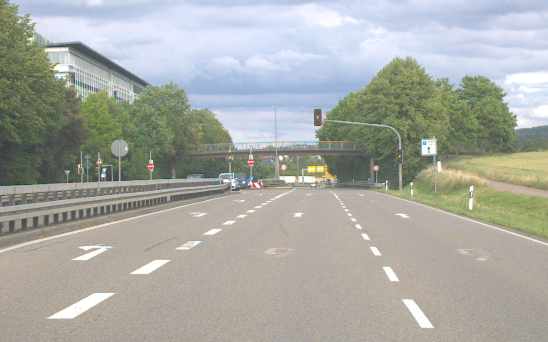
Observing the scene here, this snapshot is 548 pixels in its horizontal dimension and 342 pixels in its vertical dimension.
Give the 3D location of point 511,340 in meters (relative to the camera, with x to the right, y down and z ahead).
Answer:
(2.13, 1.51, 12.92)

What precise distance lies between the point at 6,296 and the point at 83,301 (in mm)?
1183

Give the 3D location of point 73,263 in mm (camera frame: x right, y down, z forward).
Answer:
(-3213, 1471, 23251)

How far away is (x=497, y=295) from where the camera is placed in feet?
57.8

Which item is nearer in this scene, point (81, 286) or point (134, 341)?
point (134, 341)

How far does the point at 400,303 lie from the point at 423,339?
12.0 feet

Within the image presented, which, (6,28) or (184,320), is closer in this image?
(184,320)

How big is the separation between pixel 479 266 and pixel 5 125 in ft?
180

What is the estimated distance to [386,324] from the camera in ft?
46.4

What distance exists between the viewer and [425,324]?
565 inches

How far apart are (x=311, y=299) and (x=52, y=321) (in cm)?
359

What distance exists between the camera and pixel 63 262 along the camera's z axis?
2352cm

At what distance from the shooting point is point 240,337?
13114 millimetres

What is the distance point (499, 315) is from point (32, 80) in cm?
6381

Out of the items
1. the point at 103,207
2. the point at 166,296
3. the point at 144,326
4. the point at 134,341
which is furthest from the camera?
the point at 103,207

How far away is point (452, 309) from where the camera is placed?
15.8 metres

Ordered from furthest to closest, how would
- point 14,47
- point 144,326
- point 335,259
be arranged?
point 14,47
point 335,259
point 144,326

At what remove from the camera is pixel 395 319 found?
14665 mm

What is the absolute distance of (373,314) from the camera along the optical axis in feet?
49.7

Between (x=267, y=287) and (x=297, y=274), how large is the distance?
2.01 metres

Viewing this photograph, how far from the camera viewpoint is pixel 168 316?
1500cm

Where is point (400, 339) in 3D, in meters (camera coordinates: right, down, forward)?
(1.12, 1.50, 12.87)

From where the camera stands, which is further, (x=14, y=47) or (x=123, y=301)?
(x=14, y=47)
